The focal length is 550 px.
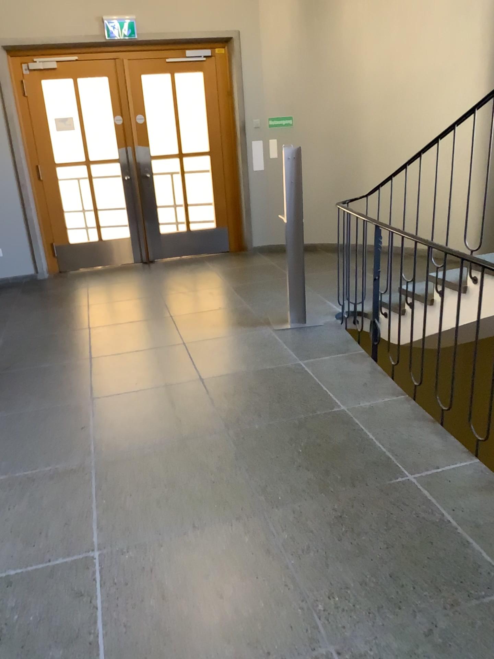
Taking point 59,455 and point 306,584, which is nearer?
point 306,584

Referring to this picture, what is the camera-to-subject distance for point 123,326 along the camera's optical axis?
15.0ft

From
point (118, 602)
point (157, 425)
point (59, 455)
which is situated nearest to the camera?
point (118, 602)

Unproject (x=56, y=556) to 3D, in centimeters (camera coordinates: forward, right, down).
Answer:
(215, -74, 91)

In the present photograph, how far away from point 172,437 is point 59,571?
96 cm

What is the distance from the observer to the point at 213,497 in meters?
2.43

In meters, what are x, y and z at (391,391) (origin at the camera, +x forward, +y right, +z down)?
(3.23, 0.85, 0.40)

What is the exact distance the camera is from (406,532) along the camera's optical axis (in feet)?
7.05

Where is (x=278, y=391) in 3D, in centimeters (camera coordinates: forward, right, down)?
(334, 19, 42)

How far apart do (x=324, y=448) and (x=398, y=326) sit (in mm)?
1010

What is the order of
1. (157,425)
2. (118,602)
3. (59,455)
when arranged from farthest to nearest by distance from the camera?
(157,425) > (59,455) > (118,602)

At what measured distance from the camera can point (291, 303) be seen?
170 inches

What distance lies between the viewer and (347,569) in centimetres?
199

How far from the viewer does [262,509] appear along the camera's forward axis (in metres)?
2.33

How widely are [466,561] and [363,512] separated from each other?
0.42m

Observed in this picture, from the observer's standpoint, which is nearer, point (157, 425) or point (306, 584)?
point (306, 584)

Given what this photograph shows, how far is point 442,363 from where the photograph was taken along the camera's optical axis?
9.28ft

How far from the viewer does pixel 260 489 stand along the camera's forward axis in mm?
2461

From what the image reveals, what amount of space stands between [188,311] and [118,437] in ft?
6.67

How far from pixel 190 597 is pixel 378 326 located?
7.11 feet

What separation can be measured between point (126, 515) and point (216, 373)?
141 cm

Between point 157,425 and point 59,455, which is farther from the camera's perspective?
point 157,425

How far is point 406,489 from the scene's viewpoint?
239 centimetres
